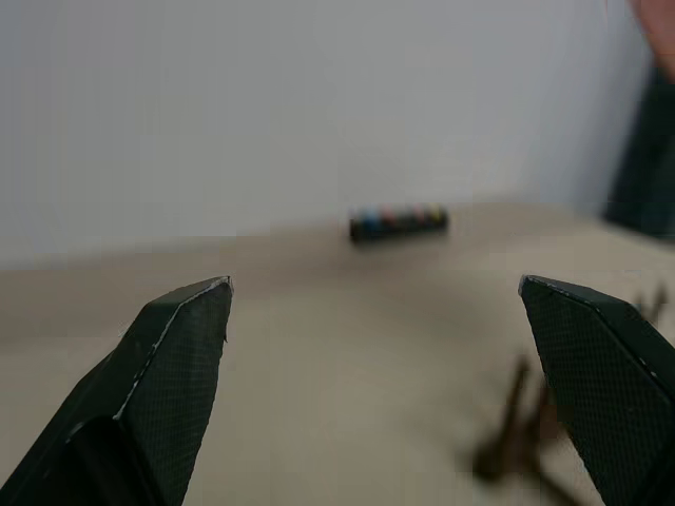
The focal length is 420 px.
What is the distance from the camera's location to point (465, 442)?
0.981 feet

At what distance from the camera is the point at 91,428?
56 millimetres

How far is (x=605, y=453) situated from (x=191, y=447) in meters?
0.073

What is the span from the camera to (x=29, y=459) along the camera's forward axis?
5.4 centimetres

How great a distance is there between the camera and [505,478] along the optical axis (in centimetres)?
27.3

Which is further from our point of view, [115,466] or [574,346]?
[574,346]

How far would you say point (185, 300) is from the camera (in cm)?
7.9

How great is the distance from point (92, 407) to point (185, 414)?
0.062 feet

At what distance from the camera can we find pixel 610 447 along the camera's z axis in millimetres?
70

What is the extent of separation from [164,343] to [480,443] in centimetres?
29.2

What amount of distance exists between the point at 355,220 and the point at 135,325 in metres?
0.573

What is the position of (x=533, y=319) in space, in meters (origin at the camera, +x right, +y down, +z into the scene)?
(0.047, 0.016, 0.099)

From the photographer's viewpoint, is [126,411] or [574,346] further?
[574,346]

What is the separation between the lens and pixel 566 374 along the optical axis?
84 mm

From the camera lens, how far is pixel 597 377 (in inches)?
2.87

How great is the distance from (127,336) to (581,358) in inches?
3.24

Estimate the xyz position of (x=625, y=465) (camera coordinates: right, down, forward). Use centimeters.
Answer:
(4.6, 3.4, 6.6)

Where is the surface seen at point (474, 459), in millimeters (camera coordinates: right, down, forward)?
(93, 142, 285)

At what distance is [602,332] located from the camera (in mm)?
71
